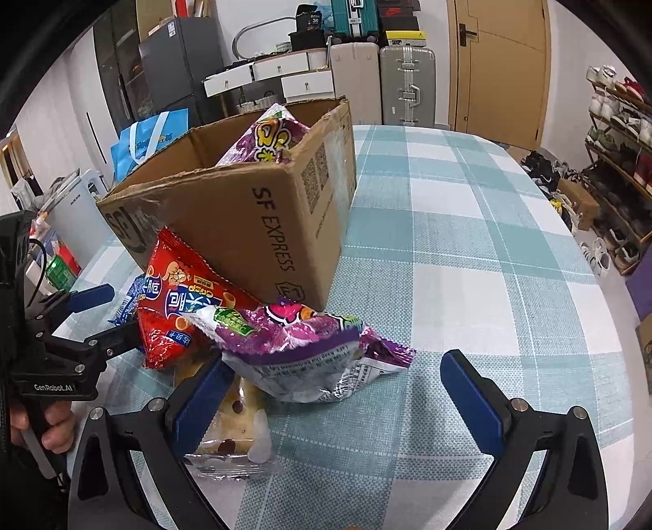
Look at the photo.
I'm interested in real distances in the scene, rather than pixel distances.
Between the spot at (176, 215) and the spot at (194, 378), how far is it? Answer: As the crow flies, the spot at (194, 378) to the spot at (176, 215) is 9.2 centimeters.
Between the spot at (252, 277) and the spot at (446, 113), how far is it? Answer: As the crow flies, the spot at (446, 113) to the spot at (252, 277) is 276.1 centimeters.
Between the spot at (140, 244) and the spot at (481, 121), how far is it? Answer: As the crow flies, the spot at (481, 121) to the spot at (140, 244) is 293.4 centimeters.
